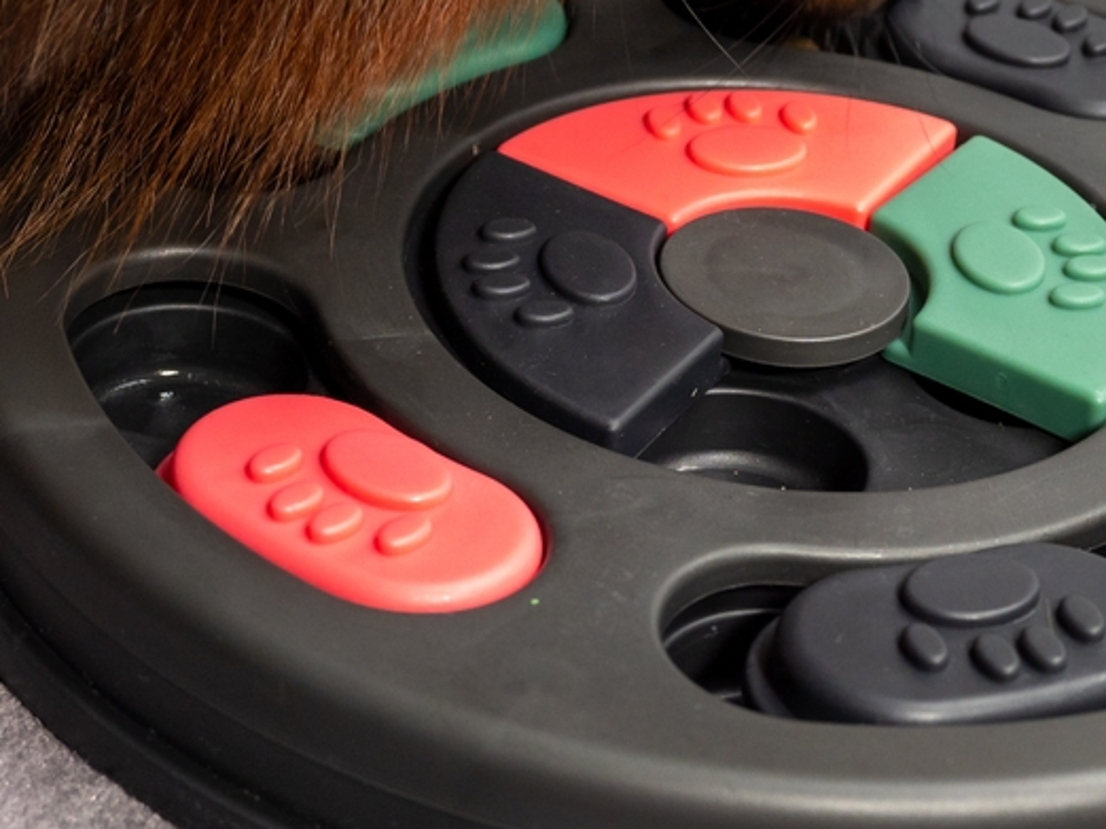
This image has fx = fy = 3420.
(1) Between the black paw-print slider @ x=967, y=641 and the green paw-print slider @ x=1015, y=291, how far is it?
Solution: They're about 79 millimetres apart.
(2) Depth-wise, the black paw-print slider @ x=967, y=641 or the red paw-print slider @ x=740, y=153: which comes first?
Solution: It looks like the black paw-print slider is nearer.
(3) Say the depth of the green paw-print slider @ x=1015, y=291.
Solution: Estimated at 506 millimetres.
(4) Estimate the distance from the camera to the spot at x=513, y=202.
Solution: Depth: 519 millimetres.
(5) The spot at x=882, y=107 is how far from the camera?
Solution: Estimated at 549 millimetres.
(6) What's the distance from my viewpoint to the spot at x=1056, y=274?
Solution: The depth is 509 millimetres.
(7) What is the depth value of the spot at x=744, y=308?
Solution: 503 millimetres from the camera.
